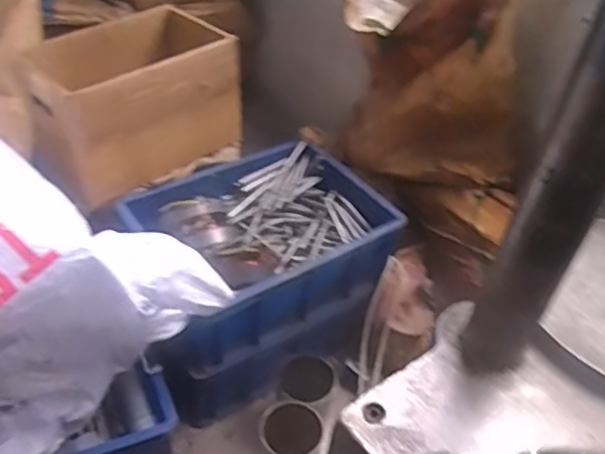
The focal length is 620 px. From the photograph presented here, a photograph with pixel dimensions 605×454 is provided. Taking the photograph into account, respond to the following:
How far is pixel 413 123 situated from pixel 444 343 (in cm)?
59.1

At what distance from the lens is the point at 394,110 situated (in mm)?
1148

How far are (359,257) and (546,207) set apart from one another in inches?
21.03

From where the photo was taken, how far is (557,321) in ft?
2.096

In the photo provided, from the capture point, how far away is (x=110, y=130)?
95.8 centimetres

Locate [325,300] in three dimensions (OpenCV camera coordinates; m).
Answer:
(0.039, 0.124, 1.040)

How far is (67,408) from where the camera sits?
2.752ft

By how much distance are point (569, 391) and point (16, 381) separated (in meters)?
0.673

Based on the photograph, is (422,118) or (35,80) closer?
(35,80)

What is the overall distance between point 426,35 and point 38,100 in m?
0.661

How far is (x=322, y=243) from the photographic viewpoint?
1080mm

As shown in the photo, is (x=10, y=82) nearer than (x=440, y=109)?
No

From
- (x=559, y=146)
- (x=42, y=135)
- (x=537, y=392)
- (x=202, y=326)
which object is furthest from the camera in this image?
(x=42, y=135)

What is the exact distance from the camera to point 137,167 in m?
1.028

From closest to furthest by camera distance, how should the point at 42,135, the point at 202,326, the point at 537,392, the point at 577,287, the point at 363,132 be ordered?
the point at 537,392 → the point at 577,287 → the point at 202,326 → the point at 42,135 → the point at 363,132

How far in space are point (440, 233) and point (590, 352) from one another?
0.540 m

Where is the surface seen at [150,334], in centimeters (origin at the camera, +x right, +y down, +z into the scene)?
(-20.3, 14.3, 82.5)

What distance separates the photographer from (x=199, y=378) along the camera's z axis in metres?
0.945

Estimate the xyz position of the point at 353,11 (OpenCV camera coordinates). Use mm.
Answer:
(93, -392, 1121)

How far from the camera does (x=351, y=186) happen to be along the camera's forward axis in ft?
3.815

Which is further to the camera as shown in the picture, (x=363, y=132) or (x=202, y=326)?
(x=363, y=132)

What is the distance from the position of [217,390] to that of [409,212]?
19.04 inches

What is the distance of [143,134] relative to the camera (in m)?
0.997
